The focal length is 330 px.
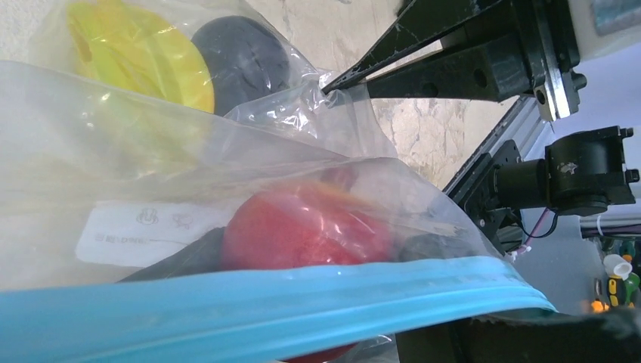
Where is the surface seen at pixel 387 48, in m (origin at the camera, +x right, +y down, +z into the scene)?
(0.031, -0.066, 0.161)

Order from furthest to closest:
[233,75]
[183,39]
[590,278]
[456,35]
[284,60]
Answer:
[590,278] > [284,60] > [233,75] > [183,39] > [456,35]

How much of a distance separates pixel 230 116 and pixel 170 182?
59 millimetres

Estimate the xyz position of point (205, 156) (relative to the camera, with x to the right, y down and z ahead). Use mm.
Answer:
(-79, -18, 215)

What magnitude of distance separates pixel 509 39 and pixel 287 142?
161 millimetres

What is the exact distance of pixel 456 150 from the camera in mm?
426

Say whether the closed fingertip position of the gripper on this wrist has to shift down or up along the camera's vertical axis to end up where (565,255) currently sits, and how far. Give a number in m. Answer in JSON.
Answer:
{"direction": "down", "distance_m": 0.108}

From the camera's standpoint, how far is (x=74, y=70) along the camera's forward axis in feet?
0.585

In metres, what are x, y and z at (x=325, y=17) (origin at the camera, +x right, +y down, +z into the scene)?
(0.001, -0.159, 0.312)

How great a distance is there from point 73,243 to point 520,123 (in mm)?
624

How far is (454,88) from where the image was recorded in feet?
0.460

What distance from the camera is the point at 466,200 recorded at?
1.310 ft

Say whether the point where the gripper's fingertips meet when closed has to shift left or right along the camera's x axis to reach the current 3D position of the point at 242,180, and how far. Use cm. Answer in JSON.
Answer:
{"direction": "left", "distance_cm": 4.9}

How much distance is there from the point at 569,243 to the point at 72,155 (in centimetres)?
75.0

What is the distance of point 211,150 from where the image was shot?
217 mm

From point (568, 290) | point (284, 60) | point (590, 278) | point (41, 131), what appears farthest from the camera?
point (590, 278)

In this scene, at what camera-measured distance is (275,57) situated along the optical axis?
25.2 cm

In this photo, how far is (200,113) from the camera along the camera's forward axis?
211mm

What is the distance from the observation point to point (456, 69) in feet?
0.439

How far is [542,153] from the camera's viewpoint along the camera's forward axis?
588 millimetres

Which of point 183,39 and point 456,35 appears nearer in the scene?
point 456,35

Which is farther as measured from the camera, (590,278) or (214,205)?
(590,278)

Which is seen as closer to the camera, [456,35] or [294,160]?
[456,35]

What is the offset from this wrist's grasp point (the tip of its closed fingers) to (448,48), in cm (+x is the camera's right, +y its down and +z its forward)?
(6.1, -8.2, -0.9)

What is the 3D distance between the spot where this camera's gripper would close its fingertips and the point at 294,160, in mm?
107

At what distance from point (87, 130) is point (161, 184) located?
48 mm

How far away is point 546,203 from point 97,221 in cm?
45.2
